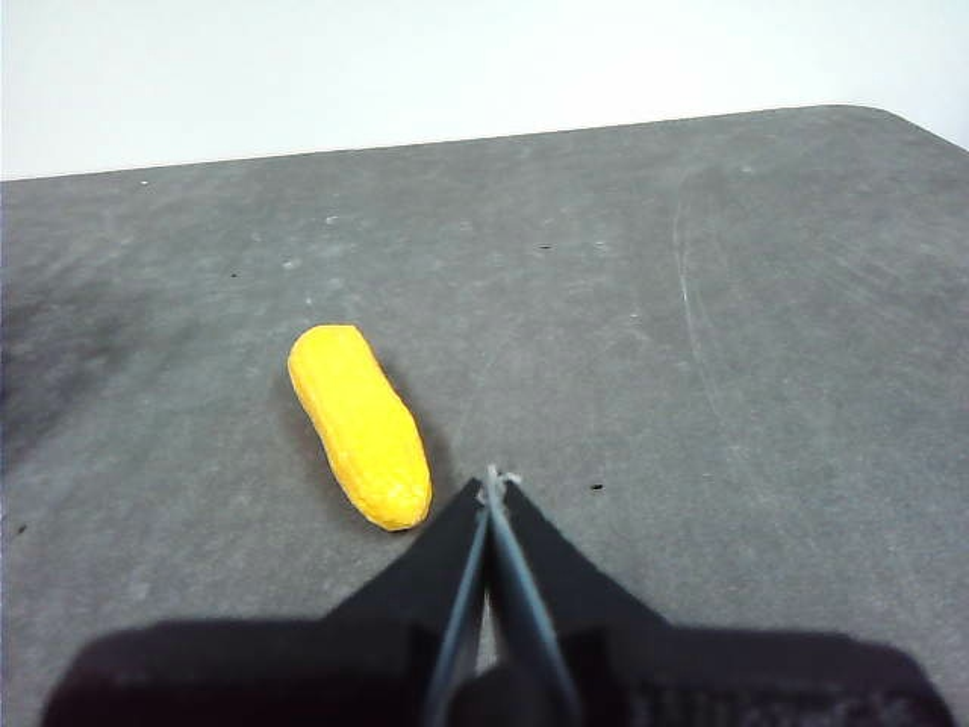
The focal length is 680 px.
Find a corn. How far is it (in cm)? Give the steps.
Position in the image: (359, 426)
Edges: (322, 446), (406, 407)
Span in pixels = sqrt((406 - 322)**2 + (446 - 407)**2) = 93 px
True span ~ 3.9 cm
Distance from the camera = focal length * true span / span in pixels = 680 * 3.9 / 93 = 28.5 cm
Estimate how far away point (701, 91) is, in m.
0.715
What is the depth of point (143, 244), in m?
0.554
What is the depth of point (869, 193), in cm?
52.8
